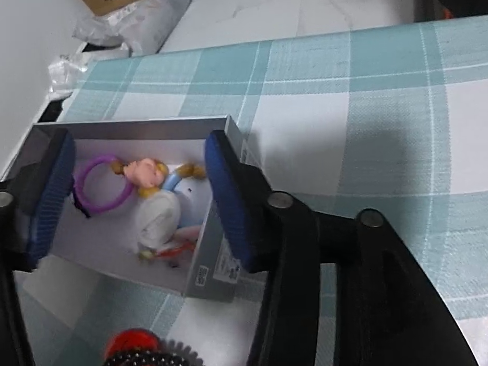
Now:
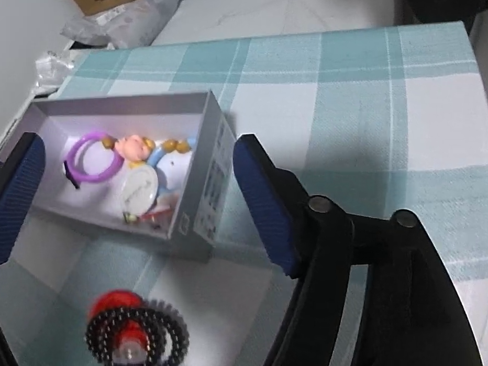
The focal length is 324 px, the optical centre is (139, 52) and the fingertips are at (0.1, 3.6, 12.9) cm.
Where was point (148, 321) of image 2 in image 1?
[166, 365]
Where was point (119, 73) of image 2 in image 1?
[129, 85]
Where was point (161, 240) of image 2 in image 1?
[179, 279]
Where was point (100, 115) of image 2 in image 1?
[107, 138]
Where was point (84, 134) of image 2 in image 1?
[92, 157]
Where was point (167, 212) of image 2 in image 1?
[186, 249]
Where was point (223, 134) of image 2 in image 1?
[245, 161]
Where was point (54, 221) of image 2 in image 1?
[65, 256]
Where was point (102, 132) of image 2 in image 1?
[111, 154]
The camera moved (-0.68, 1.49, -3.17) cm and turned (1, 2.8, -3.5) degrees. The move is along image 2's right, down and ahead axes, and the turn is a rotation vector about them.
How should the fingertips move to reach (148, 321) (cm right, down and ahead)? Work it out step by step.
In image 1: (166, 365)
Lens distortion: too large to triangulate
Depth ~ 14.3 cm
Right of the camera ~ 0.5 cm
Down from the camera ~ 15.9 cm
Offset = (right, down, depth) - fingertips = (0.5, 15.9, 14.3) - (0.1, 3.6, 12.9) = (0.4, 12.3, 1.4) cm
Would the fingertips close on that exact spot? no
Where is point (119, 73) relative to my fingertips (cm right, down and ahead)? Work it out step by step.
In image 1: (129, 85)
Lens distortion: small
Corrected for the turn = (129, 85) rotated by (-1, -2.8, 3.5) degrees = (111, 90)
Shift in y = 90 - 73 = 17 px
Pixels from centre = 90 - 52 = 38 px
Depth = (focal length * move down - pixels from centre * move ahead) / shift = (324 * 1.49 - 38 * (-3.17)) / 17 = (482.76 - (-120.46)) / 17 = 603.22 / 17 = 35.5 cm
Right of the camera = (x - centre x) * depth / focal length = (119 - 139) * 35.5 / 324 = -2.2 cm
Down from the camera = (y - centre y) * depth / focal length = (73 - 52) * 35.5 / 324 = 2.3 cm
Offset = (right, down, depth) - fingertips = (-2.2, 2.3, 35.5) - (0.1, 3.6, 12.9) = (-2.3, -1.3, 22.6) cm
Would the fingertips close on that exact spot? no
